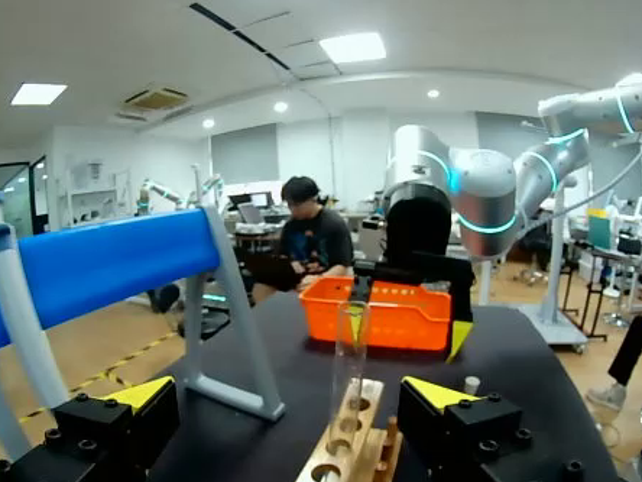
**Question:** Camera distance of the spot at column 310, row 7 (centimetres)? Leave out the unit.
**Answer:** 200.4

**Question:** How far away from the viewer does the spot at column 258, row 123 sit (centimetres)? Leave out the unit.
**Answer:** 547.4

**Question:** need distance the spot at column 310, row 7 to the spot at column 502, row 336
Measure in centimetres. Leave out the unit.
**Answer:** 261.0

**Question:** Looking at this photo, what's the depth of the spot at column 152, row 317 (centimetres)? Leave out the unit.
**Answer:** 259.0

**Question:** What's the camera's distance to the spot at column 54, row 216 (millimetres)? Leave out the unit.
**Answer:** 3288

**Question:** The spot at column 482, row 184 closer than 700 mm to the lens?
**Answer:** Yes

